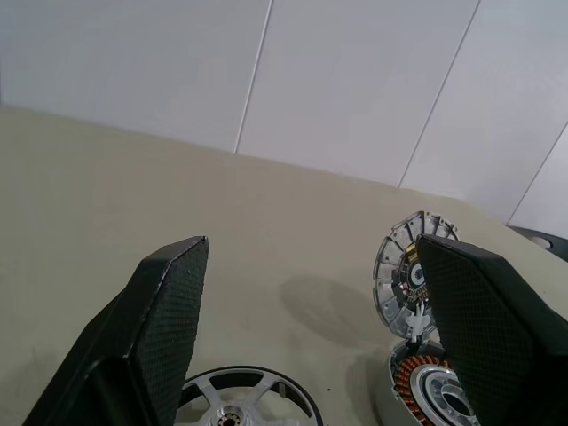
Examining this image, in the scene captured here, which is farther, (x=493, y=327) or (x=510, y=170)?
(x=510, y=170)

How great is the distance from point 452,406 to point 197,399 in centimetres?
14.7

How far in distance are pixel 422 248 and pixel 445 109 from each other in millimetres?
760

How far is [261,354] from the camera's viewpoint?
9.12 inches

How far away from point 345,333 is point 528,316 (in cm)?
22.9

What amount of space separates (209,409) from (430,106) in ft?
2.455

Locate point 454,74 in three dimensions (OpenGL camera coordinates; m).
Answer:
(0.349, 0.286, -0.727)

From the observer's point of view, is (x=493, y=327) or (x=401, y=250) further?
(x=401, y=250)

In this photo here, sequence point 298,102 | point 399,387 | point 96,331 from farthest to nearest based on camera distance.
1. point 298,102
2. point 399,387
3. point 96,331

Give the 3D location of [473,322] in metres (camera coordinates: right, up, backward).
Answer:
(0.040, -0.024, -0.075)

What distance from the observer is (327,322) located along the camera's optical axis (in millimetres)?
284

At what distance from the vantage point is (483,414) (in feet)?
0.238

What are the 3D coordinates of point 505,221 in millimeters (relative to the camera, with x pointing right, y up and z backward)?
(595, -27, -951)

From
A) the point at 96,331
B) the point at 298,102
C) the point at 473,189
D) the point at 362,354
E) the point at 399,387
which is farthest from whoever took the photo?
the point at 473,189

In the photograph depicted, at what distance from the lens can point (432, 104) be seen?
74.3 centimetres

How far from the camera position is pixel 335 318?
0.960 feet

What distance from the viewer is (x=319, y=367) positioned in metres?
0.236

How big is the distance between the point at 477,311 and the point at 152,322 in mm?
66

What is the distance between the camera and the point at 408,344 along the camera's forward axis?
0.785 feet

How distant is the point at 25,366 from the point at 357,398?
190 millimetres

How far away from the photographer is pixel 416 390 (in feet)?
0.678

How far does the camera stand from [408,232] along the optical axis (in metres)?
0.239

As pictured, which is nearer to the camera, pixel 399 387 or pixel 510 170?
pixel 399 387
